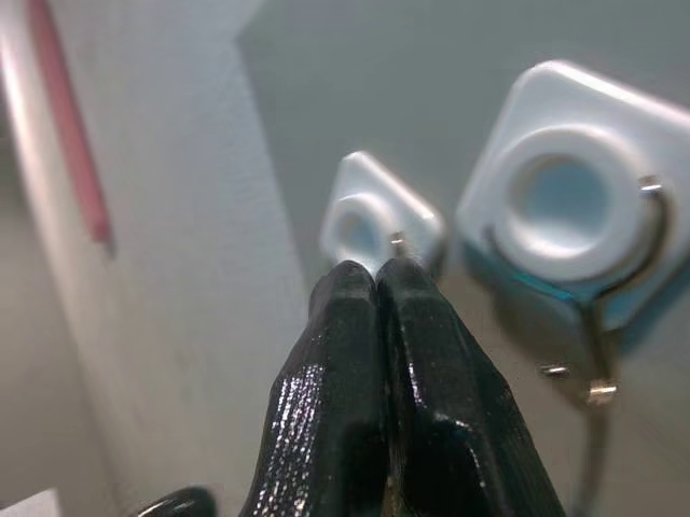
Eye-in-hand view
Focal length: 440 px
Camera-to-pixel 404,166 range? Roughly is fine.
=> Approx. 0.12 m.
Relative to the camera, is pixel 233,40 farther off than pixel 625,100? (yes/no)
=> Yes.
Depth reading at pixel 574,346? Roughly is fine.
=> Approx. 0.09 m.
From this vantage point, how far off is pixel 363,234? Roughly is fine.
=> Approx. 0.13 m.
